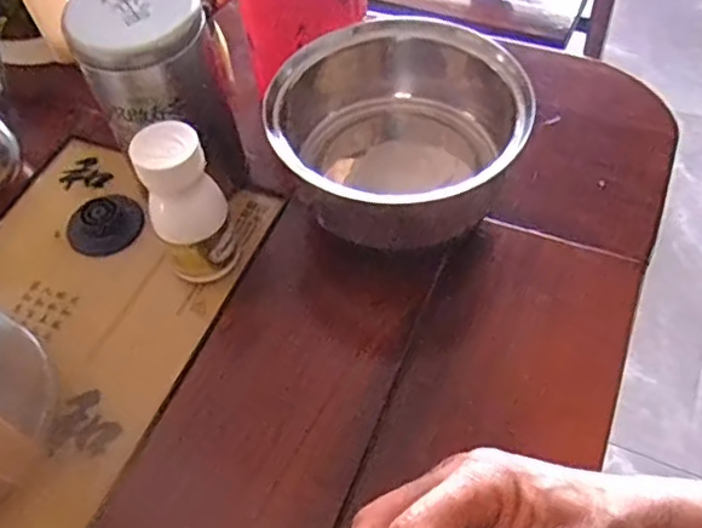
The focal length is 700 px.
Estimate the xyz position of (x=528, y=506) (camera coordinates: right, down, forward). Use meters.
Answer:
(0.075, 0.103, 0.296)

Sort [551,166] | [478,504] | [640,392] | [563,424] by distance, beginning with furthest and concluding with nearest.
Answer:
[640,392] → [551,166] → [563,424] → [478,504]

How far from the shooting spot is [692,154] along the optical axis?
1.47 meters

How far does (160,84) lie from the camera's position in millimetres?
427

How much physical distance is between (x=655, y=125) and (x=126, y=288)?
0.41 meters

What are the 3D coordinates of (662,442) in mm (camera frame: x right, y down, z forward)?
(493, 282, 1101)

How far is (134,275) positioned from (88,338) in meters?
0.05

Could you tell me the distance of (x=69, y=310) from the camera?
477 millimetres

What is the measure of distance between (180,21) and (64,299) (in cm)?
20.6

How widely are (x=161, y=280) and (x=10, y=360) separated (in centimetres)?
11.4

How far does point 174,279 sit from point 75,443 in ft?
0.41

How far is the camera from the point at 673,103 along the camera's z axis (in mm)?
1579

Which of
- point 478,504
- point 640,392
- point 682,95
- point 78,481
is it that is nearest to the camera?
point 478,504

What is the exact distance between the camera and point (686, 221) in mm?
1352

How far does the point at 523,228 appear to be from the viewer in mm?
485

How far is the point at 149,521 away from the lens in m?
0.40

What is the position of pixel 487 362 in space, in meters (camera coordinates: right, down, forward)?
(0.092, 0.067, 0.470)

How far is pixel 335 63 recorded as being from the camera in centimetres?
49.7

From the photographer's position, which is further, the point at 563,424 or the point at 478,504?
the point at 563,424

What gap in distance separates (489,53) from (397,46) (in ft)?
0.21

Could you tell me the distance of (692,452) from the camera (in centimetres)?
109.1

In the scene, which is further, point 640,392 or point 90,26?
point 640,392

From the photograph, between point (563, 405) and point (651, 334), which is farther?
point (651, 334)
